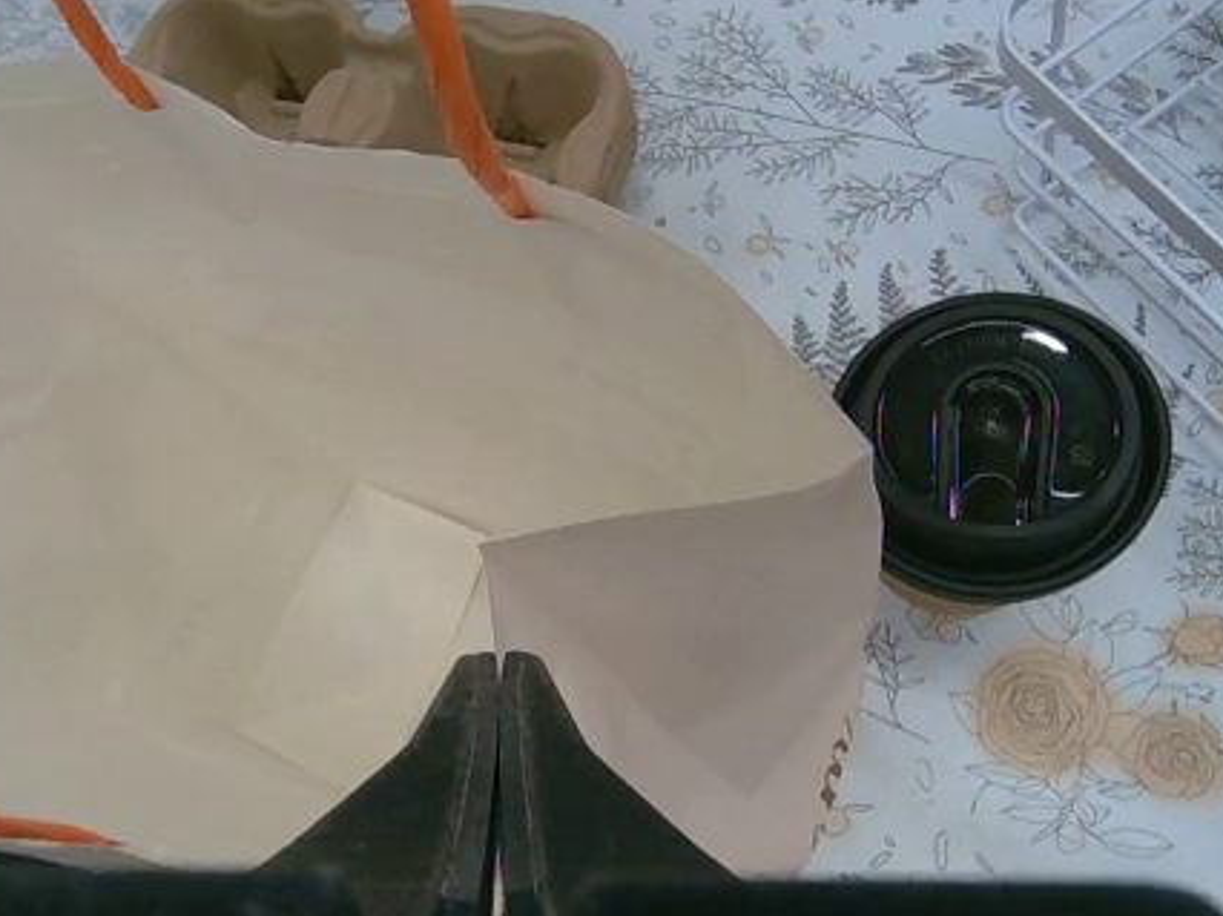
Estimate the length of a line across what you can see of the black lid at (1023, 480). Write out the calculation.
Real span ≈ 8.4 cm
Edges: (972, 296), (1053, 589)
Apparent span = √((1053 - 972)² + (589 - 296)²) = 304 px
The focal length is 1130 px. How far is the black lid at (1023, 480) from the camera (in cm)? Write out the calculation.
Distance from the camera = focal length × real span / apparent span = 1130 × 8.4 / 304 = 31.2 cm
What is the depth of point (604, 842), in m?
0.09
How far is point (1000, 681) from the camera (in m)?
0.38
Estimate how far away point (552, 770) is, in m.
0.10
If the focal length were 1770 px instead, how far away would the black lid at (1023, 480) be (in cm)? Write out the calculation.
Distance from the camera = focal length × real span / apparent span = 1770 × 8.4 / 304 = 48.9 cm
